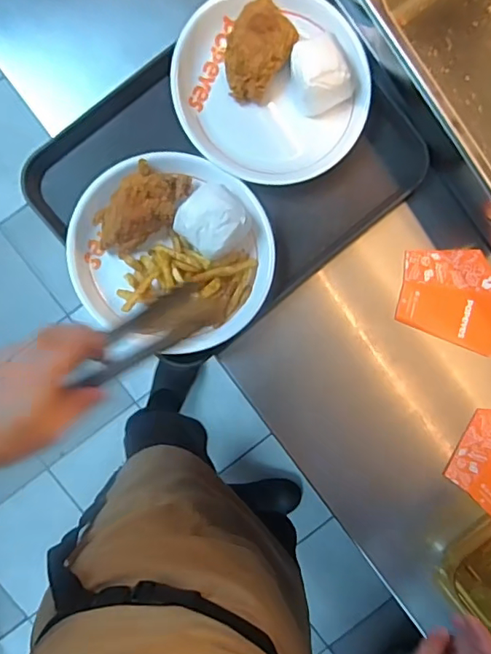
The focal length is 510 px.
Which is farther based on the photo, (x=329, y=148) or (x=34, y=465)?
(x=34, y=465)

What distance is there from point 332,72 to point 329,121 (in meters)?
0.054

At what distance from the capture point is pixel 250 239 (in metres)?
0.629

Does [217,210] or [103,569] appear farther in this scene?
[217,210]

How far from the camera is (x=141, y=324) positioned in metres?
0.465

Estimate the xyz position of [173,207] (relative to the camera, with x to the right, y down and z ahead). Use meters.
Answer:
(-0.075, -0.129, 0.611)

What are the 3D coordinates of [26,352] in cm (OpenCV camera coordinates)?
(-14.9, 2.1, 37.8)

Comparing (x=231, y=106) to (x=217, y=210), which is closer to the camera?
(x=217, y=210)

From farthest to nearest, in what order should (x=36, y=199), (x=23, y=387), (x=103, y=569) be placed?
(x=36, y=199) → (x=103, y=569) → (x=23, y=387)

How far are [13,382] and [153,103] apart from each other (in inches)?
16.56

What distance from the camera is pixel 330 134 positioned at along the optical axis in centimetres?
63.2

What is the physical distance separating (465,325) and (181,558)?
1.414 ft

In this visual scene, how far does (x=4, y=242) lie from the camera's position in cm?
146.2

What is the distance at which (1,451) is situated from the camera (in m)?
0.358

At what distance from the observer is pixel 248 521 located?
721 mm

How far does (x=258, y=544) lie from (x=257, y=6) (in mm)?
650

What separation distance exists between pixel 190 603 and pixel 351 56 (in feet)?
1.975

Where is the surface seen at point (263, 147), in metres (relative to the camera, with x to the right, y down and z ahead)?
(0.025, -0.205, 0.638)

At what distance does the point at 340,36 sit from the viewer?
62.2 centimetres

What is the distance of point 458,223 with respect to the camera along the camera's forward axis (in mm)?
655

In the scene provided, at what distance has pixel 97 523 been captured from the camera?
582 mm

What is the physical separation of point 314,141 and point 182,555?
485 mm

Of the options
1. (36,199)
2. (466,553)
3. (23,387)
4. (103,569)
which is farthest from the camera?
(36,199)
